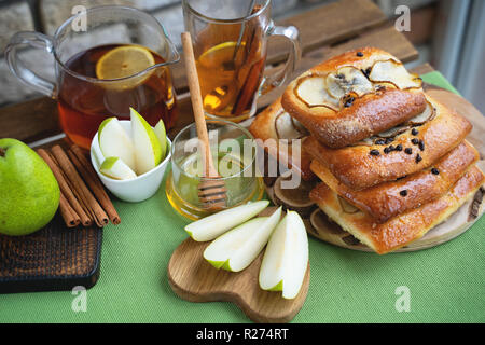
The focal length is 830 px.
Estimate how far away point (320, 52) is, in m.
0.81
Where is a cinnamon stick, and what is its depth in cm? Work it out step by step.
Location: (80, 185)
Edges: (54, 147), (106, 224)
Size in pixels = sqrt((106 - 54)**2 + (224 - 147)**2) = 93 px
Physical size ~ 7.6 cm
Distance = focal length * physical size / size in pixels = 830 * 7.6 / 93 = 67.8 cm
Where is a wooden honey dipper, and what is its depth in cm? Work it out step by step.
Location: (215, 185)
Edges: (184, 32), (217, 209)
Size in pixels = sqrt((217 - 184)**2 + (209 - 32)**2) = 180 px
Physical size ~ 14.5 cm
Distance = focal length * physical size / size in pixels = 830 * 14.5 / 180 = 66.9 cm
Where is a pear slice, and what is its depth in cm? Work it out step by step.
Location: (286, 258)
Edges: (282, 297), (294, 211)
Size in pixels = sqrt((294 - 282)**2 + (297 - 211)**2) = 87 px
Physical size ~ 6.5 cm
Distance = focal length * physical size / size in pixels = 830 * 6.5 / 87 = 62.0 cm
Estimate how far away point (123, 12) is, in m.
0.71
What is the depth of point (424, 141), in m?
0.65
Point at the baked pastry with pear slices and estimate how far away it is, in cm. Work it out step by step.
Location: (403, 188)
Edges: (341, 196), (476, 160)
Size in pixels = sqrt((476 - 341)**2 + (196 - 160)**2) = 140 px
Physical size ~ 10.8 cm
Distance = focal length * physical size / size in pixels = 830 * 10.8 / 140 = 64.0 cm
